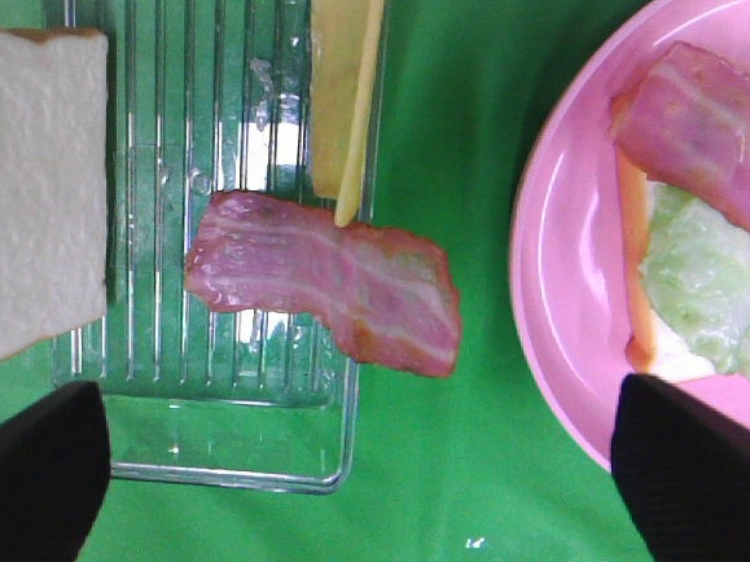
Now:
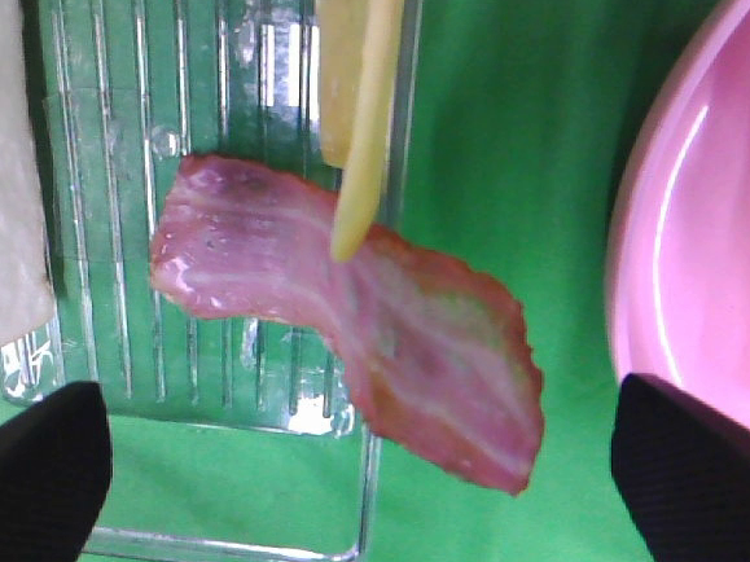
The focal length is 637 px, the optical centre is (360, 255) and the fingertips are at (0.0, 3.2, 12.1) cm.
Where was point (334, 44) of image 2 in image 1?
[323, 115]
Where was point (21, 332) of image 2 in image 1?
[86, 320]
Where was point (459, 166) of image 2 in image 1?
[409, 197]
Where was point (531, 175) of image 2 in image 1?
[457, 204]
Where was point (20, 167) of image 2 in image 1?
[97, 198]
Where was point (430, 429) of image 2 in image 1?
[393, 347]
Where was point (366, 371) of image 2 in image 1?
[349, 322]
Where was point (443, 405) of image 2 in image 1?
[401, 328]
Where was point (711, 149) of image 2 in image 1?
[573, 185]
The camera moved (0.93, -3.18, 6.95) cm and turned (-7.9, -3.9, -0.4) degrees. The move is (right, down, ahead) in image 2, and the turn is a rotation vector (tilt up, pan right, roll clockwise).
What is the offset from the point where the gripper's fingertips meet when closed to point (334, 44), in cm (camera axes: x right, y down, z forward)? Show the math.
Same point in image 1: (323, 115)
Lens distortion: small
Corrected for the turn = (323, 115) rotated by (7.9, 3.9, 0.4) degrees = (367, 20)
Parallax in x = 367 - 334 = 33 px
Pixels from centre = 367 - 360 = 7 px
Depth = (focal length * move right - pixels from centre * move ahead) / parallax = (637 * 0.93 - 7 * 6.95) / 33 = (592.41 - 48.65) / 33 = 543.76 / 33 = 16.5 cm
Right of the camera = (x - centre x) * depth / focal length = (334 - 360) * 16.5 / 637 = -0.7 cm
Down from the camera = (y - centre y) * depth / focal length = (44 - 255) * 16.5 / 637 = -5.5 cm
From the fingertips = (right, down, depth) - fingertips = (-0.7, -5.5, 16.5) - (0.0, 3.2, 12.1) = (-0.7, -8.7, 4.4) cm
If I closed now, would that point be between the fingertips? no
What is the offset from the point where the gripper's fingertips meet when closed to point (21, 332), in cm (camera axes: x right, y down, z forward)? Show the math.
Same point in image 1: (86, 320)
Lens distortion: small
Corrected for the turn = (86, 320) rotated by (7.9, 3.9, 0.4) degrees = (137, 230)
Parallax in x = 137 - 21 = 116 px
Pixels from centre = 137 - 360 = -223 px
Depth = (focal length * move right - pixels from centre * move ahead) / parallax = (637 * 0.93 - (-223) * 6.95) / 116 = (592.41 - (-1549.85)) / 116 = 2142.26 / 116 = 18.5 cm
Right of the camera = (x - centre x) * depth / focal length = (21 - 360) * 18.5 / 637 = -9.8 cm
Down from the camera = (y - centre y) * depth / focal length = (332 - 255) * 18.5 / 637 = 2.2 cm
From the fingertips = (right, down, depth) - fingertips = (-9.8, 2.2, 18.5) - (0.0, 3.2, 12.1) = (-9.8, -1.0, 6.4) cm
If I closed now, would that point be between the fingertips? no
